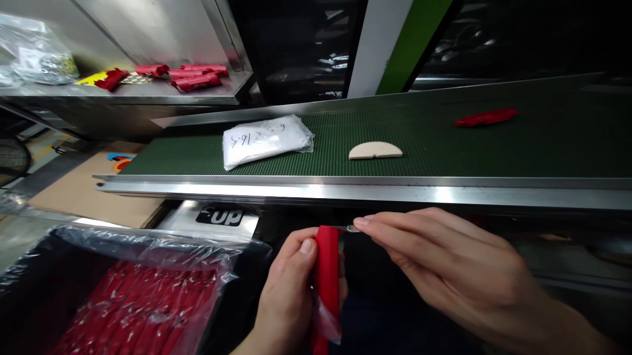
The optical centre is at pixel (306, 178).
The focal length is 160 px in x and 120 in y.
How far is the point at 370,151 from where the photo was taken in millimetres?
322

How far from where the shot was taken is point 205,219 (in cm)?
56.6

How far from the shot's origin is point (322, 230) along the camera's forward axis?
14.4 centimetres

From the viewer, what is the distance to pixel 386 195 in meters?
0.27

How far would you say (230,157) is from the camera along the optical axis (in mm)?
383

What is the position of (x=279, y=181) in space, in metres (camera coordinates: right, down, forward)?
(-0.056, 0.007, 0.323)

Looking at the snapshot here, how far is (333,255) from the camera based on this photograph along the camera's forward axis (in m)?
0.13

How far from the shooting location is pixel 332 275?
12.9cm

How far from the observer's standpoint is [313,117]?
0.45m

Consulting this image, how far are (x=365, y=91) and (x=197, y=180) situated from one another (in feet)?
1.78

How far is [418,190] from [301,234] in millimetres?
228

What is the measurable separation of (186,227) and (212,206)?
4.67 inches

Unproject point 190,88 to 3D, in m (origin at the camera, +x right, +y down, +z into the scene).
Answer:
(-0.263, -0.271, 0.356)

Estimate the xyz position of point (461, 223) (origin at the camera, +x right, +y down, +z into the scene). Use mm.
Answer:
(124, 48, 126)

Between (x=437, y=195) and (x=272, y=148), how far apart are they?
34.3 cm

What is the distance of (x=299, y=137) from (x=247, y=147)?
13.0 cm

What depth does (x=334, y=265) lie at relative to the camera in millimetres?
131
